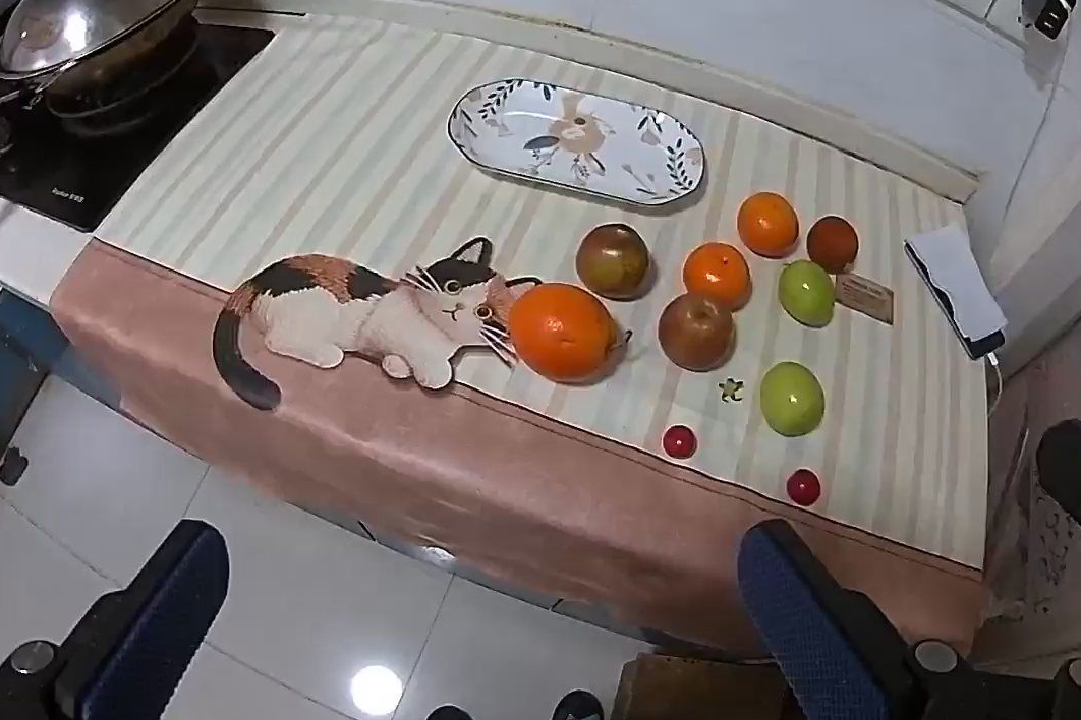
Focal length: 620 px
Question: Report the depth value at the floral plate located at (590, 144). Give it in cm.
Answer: 63.0 cm

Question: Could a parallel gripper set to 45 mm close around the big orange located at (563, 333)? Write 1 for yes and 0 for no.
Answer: 0

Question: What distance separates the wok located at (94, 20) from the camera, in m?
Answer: 0.544 m

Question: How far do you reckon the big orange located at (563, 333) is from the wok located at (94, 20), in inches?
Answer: 24.6 in

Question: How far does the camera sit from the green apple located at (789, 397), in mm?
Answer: 451 mm

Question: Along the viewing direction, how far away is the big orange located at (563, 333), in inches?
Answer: 17.9 in

